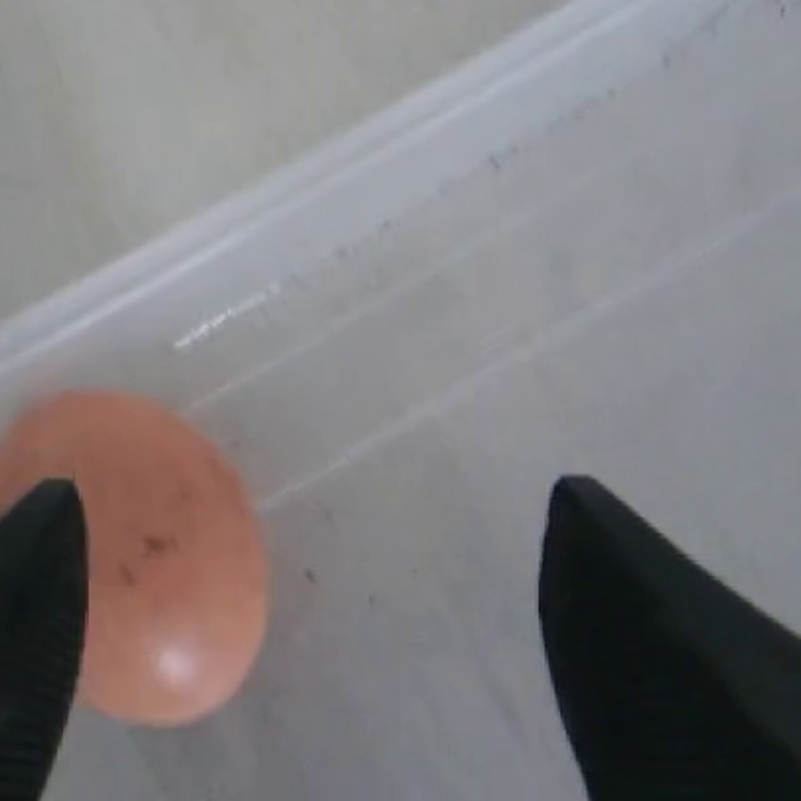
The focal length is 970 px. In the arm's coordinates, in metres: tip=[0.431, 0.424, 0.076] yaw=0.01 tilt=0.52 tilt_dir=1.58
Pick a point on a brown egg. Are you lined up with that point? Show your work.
Brown egg: at (178, 565)
Going straight down, the gripper lands at: (311, 509)
Gap right in the picture ≈ -0.019 m
Gap up in the picture ≈ -0.006 m
Picture right, in the arm's axes = (cos(yaw), sin(yaw)) = (cos(0.01), sin(0.01)) = (1.000, 0.010)
Picture up, in the arm's axes = (-sin(yaw), cos(yaw)) = (-0.010, 1.000)
Move = gap right × picture right + gap up × picture up = -0.019 × (1.000, 0.010) + (-0.006) × (-0.010, 1.000) = (-0.019, -0.006) m
Goal = tip + move = (0.431, 0.424) + (-0.019, -0.006) = (0.412, 0.418) m
Length of the move = √((-0.019)² + (-0.006)²) = 0.01992 m
Lined up (within 0.02 m)? 0.01992 < 0.02, so yes
